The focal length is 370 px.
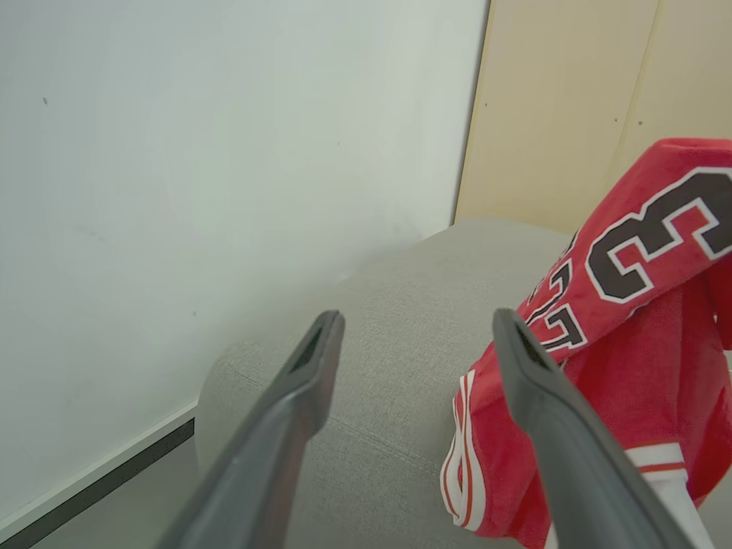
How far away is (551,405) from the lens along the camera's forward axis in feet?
0.23

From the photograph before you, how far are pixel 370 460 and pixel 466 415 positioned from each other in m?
0.13

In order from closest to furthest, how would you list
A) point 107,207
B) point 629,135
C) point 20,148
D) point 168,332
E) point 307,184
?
1. point 20,148
2. point 107,207
3. point 168,332
4. point 307,184
5. point 629,135

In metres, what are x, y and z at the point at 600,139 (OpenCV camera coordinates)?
(0.862, -0.500, 1.292)

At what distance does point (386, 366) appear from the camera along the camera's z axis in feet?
1.41

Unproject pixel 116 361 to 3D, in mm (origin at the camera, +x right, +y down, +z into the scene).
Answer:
(-382, 135, 602)

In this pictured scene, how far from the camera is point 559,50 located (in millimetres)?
1274

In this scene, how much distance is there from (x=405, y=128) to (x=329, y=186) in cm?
39.0

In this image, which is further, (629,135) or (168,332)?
(629,135)

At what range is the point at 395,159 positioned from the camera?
1155 millimetres

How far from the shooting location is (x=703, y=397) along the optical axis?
6.96 inches

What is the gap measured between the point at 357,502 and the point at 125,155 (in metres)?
0.53

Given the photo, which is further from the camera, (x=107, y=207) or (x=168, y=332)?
(x=168, y=332)

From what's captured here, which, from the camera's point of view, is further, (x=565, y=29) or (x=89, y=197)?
(x=565, y=29)

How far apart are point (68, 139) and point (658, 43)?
158.9cm

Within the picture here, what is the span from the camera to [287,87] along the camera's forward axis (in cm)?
74.0

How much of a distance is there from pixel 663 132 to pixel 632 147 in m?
0.10

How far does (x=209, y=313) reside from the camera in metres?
0.73

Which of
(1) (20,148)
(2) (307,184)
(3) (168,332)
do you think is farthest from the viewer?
(2) (307,184)

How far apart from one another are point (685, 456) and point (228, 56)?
0.75 m

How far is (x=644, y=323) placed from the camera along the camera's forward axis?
187 millimetres

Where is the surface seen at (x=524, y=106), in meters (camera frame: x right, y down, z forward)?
(0.604, -0.645, 1.382)

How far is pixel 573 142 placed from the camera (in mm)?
1339
